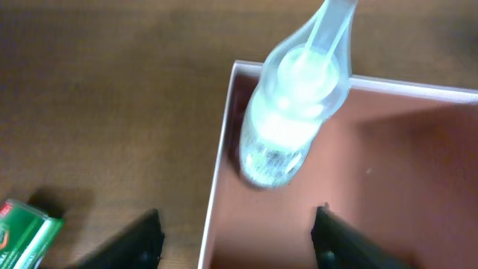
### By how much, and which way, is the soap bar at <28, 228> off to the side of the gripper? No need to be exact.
18cm left

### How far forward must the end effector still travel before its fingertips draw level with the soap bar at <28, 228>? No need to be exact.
8cm

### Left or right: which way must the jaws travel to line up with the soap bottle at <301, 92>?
Right

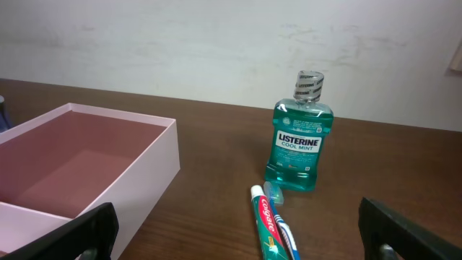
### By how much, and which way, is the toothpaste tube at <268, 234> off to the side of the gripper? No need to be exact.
4cm right

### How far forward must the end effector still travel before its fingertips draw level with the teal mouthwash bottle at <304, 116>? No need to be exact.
21cm

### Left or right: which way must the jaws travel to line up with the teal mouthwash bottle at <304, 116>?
Right

